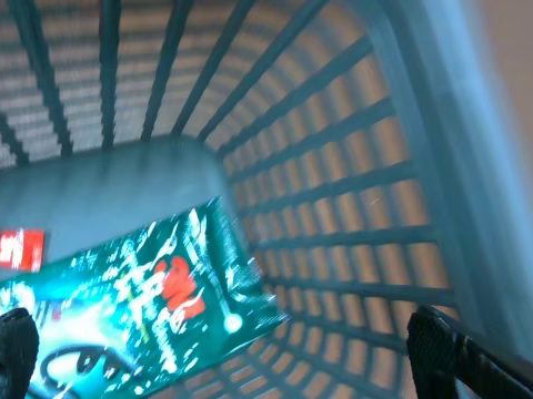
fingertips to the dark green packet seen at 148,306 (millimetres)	246
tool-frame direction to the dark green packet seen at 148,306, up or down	down
